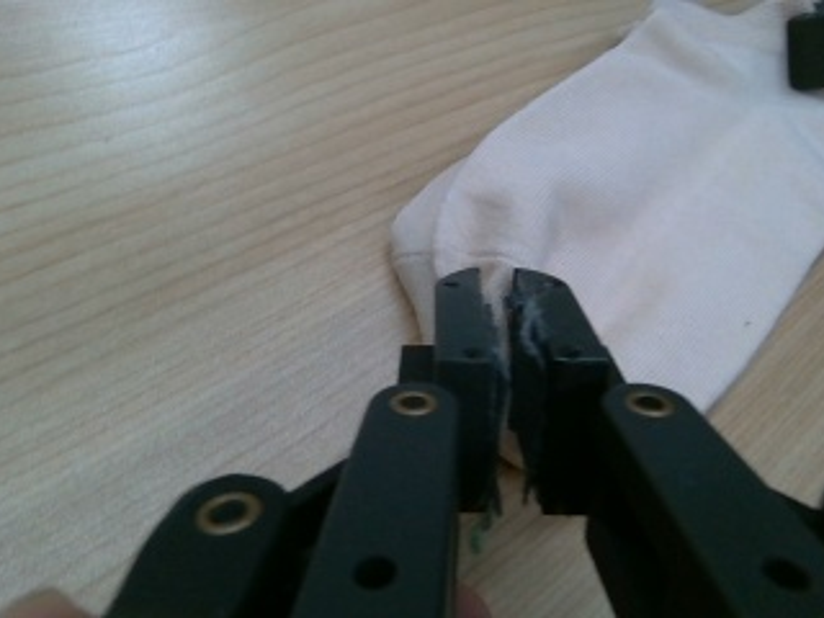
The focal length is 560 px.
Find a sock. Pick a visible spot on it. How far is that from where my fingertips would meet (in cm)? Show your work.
Where the fingertips would meet: pixel (488, 346), depth ≈ 11.4 cm
Sock: pixel (670, 186), depth ≈ 14.2 cm
Forward = object depth - fingertip depth = 14.2 - 11.4 = 2.8 cm
Right of the fingertips ≈ 4.9 cm
Down from the fingertips ≈ -3.9 cm
Straight-line distance = √(forward² + right² + down²) = √(2.8² + 4.9² + (-3.9)²) = 6.9 cm
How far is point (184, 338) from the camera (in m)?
0.106
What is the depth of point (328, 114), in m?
0.145
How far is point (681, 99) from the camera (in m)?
0.162
